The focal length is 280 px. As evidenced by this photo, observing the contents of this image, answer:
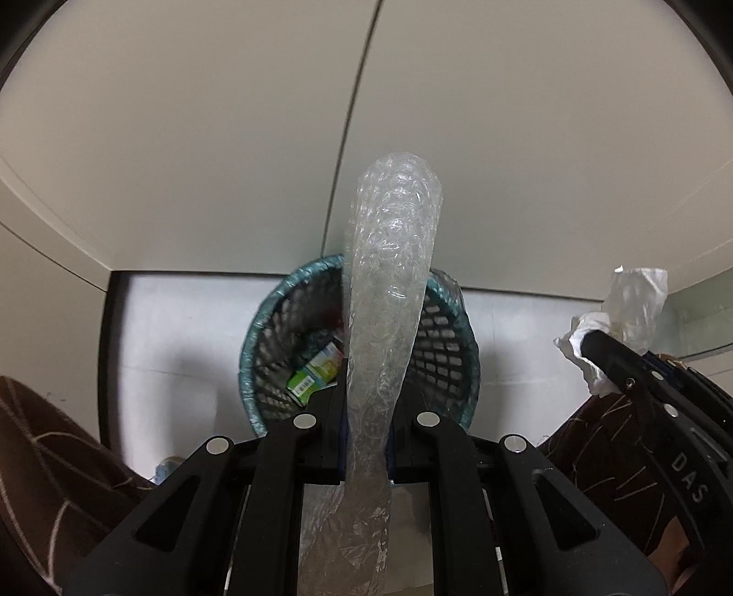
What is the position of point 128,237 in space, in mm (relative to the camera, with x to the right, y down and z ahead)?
(-332, -89, 285)

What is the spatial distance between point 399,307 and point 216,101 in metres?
0.177

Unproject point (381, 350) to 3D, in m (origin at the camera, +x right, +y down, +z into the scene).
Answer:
(0.006, 0.016, 0.089)

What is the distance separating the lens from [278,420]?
303 mm

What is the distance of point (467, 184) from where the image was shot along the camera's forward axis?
0.748 feet

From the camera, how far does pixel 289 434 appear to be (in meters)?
0.069

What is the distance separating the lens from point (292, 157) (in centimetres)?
19.9

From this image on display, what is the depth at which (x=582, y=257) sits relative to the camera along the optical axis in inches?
14.20

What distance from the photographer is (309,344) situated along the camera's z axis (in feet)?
1.571

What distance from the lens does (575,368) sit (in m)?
0.660

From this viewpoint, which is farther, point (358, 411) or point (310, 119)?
point (310, 119)

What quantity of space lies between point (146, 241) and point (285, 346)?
0.847ft

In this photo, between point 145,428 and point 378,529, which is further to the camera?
point 145,428

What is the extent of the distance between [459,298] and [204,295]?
47.8cm

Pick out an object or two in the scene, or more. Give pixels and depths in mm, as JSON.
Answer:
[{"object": "wastebasket", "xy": [257, 339], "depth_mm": 284}]

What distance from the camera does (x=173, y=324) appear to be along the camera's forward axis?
485 mm

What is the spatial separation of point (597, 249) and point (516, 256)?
14.5 centimetres

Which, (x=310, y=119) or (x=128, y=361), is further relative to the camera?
(x=128, y=361)
